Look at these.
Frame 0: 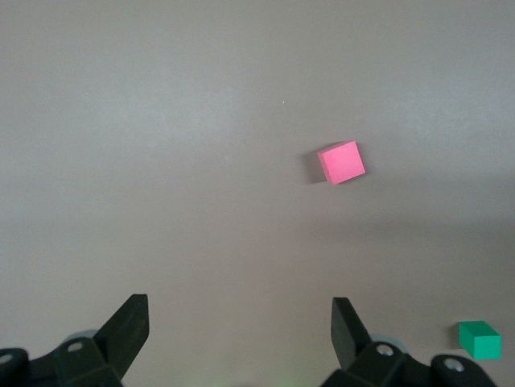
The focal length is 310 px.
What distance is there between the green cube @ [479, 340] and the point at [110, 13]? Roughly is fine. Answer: 933 millimetres
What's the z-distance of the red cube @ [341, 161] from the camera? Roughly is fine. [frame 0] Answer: 538 millimetres
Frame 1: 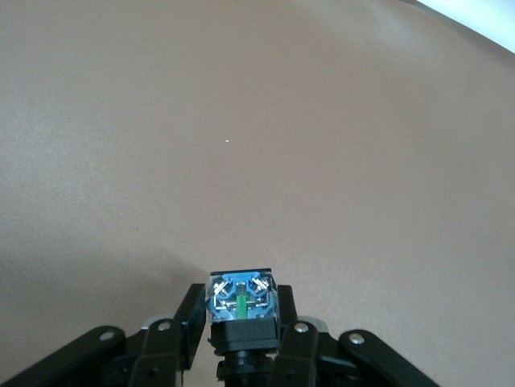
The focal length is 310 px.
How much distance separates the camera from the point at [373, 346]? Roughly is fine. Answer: 105 millimetres
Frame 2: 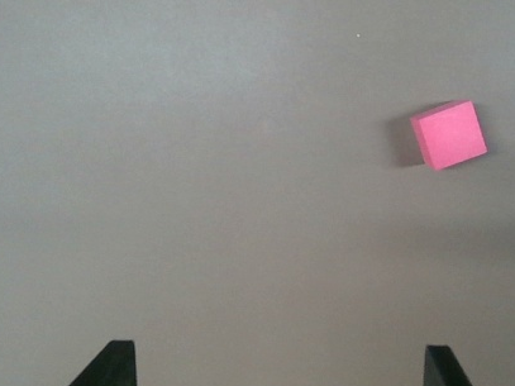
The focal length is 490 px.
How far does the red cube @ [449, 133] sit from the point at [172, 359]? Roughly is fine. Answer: 462 millimetres
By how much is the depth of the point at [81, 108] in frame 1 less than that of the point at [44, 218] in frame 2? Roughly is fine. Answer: 397 millimetres
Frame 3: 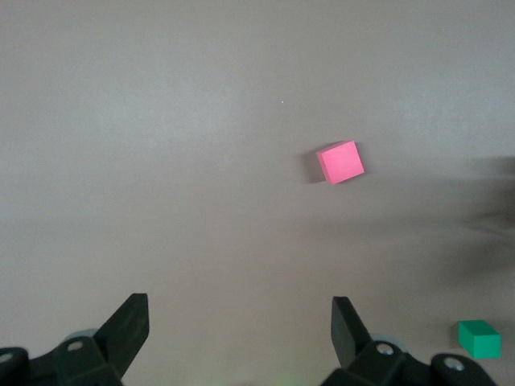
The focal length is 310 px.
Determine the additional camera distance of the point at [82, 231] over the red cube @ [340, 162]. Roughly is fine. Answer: 103 millimetres
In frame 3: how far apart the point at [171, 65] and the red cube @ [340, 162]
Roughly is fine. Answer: 356 millimetres
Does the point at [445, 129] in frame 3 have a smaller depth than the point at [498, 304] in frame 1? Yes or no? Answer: no
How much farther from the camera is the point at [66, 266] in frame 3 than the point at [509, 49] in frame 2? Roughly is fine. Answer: 123 millimetres
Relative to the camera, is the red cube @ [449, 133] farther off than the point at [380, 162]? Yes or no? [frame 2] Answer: no
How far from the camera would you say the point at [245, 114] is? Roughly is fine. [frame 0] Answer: 589 millimetres
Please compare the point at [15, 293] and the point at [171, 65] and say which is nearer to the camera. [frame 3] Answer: the point at [171, 65]
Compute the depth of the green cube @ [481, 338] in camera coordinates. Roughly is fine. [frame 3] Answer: 599 millimetres
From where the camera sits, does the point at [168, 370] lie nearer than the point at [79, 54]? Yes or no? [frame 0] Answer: no
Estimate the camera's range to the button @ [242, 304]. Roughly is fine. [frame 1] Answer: 155 millimetres
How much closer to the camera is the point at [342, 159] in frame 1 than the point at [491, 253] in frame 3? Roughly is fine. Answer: 312 millimetres
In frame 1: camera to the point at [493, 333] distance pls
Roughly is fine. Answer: 284 millimetres
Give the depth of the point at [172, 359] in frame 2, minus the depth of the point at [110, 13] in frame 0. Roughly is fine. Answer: 108 millimetres
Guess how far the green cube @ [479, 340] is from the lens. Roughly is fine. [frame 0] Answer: 600 millimetres
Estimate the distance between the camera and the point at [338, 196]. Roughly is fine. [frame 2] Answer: 598 millimetres
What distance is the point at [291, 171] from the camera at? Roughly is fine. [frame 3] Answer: 603 millimetres
